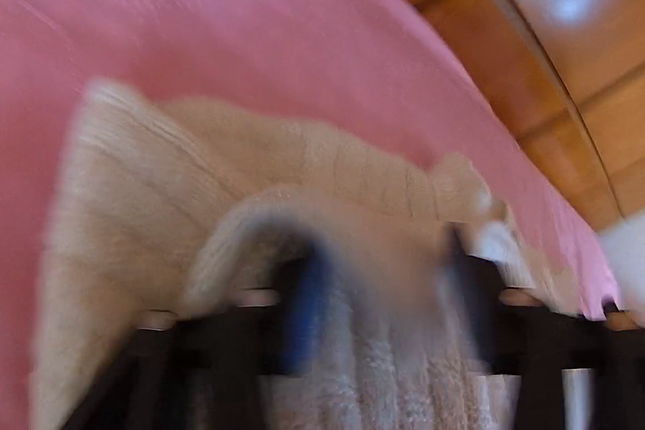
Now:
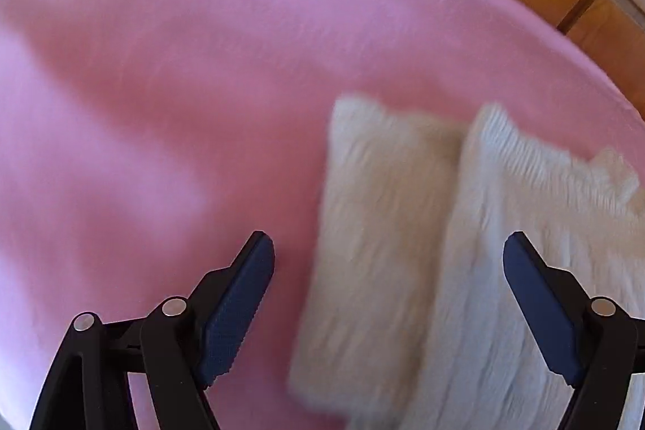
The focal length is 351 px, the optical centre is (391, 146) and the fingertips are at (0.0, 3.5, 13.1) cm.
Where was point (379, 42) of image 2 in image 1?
out of view
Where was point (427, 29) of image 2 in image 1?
out of view
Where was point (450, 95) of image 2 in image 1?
[262, 73]
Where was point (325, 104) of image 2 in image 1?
[83, 80]
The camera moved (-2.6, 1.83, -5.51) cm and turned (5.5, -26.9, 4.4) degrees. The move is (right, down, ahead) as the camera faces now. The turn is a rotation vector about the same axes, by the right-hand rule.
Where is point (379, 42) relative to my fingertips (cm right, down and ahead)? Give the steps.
Same point in image 1: out of view, so can't triangulate
Depth by eye ≈ 25.6 cm
Right of the camera ≈ -0.9 cm
Down from the camera ≈ -7.8 cm
Offset = (right, down, depth) − fingertips = (-0.9, -7.8, 25.6) − (0.0, 3.5, 13.1) = (-0.9, -11.3, 12.5) cm
Between the fingers? no
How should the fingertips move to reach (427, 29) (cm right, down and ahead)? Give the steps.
Same point in image 1: out of view, so can't triangulate
Depth by eye ≈ 30.1 cm
Right of the camera ≈ 3.2 cm
Down from the camera ≈ -10.4 cm
Offset = (right, down, depth) − fingertips = (3.2, -10.4, 30.1) − (0.0, 3.5, 13.1) = (3.2, -13.9, 17.0) cm
Between the fingers? no
